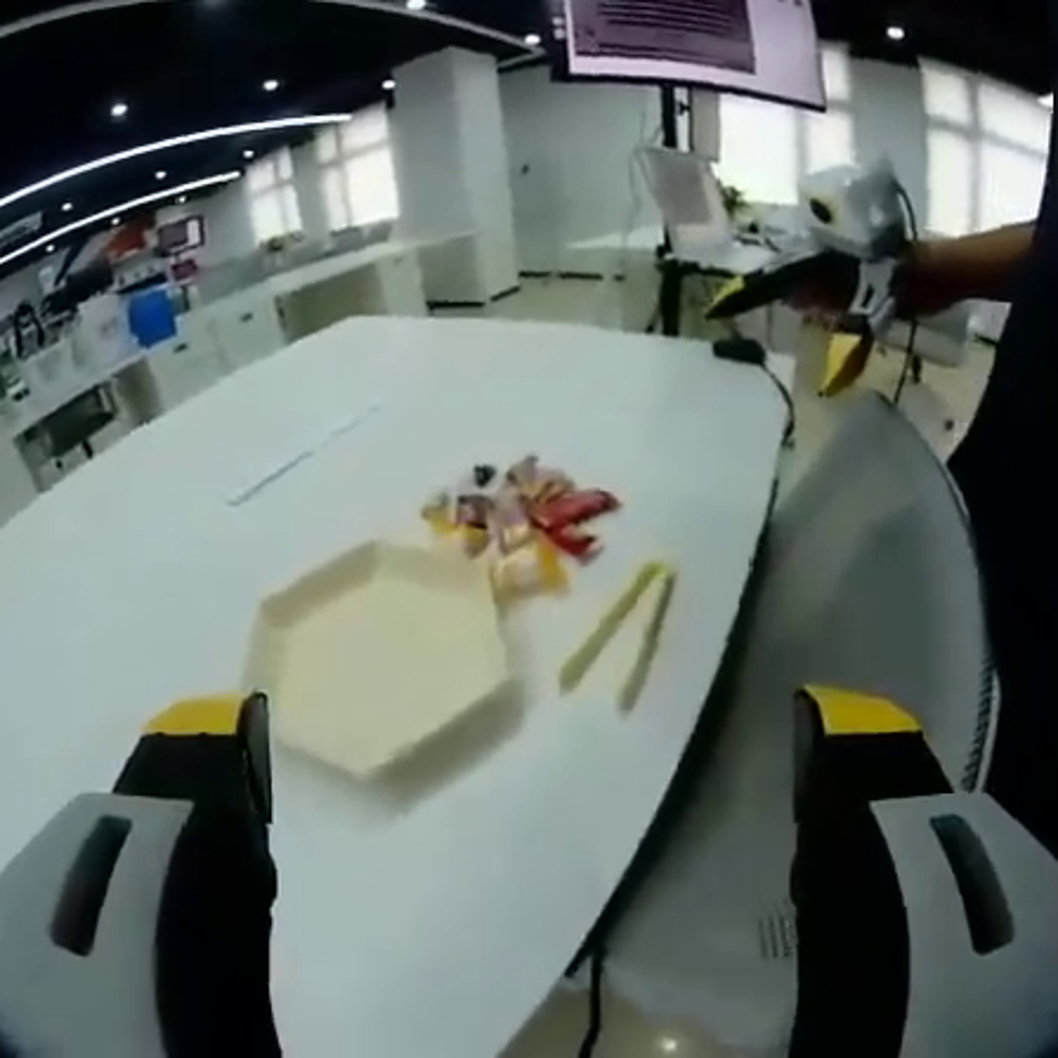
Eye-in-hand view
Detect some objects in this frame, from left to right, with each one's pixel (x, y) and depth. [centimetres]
monitor: [185, 234], 384.0 cm
beige hexagonal tray: [376, 650], 36.3 cm
wrapped candy: [435, 511], 51.3 cm
wrapped candy: [471, 508], 49.7 cm
wrapped candy: [473, 539], 45.5 cm
wrapped candy: [513, 525], 46.2 cm
wrapped candy: [523, 475], 53.2 cm
wrapped candy: [537, 565], 41.7 cm
wrapped candy: [551, 485], 51.6 cm
wrapped candy: [570, 539], 44.4 cm
wrapped candy: [579, 506], 48.2 cm
yellow tongs: [662, 577], 40.8 cm

